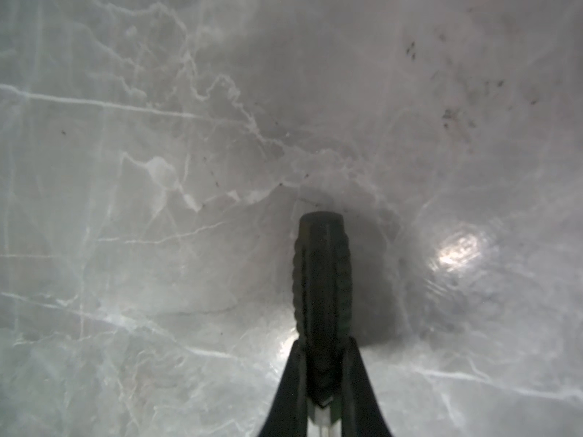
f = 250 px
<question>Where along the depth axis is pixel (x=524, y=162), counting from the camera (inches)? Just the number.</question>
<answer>2.6</answer>
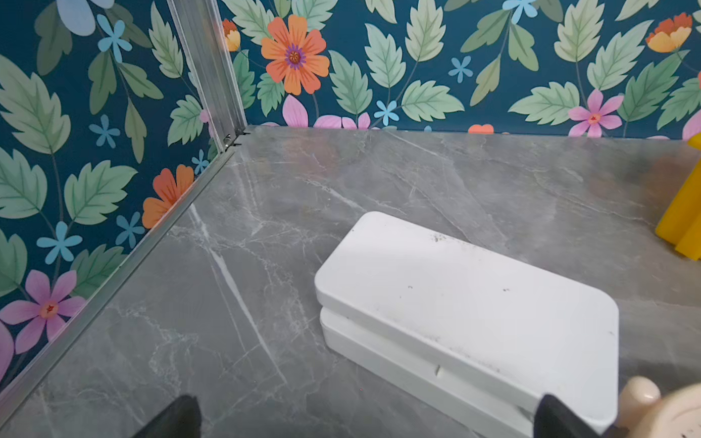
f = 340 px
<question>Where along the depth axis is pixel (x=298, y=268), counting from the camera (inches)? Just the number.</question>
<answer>10.9</answer>
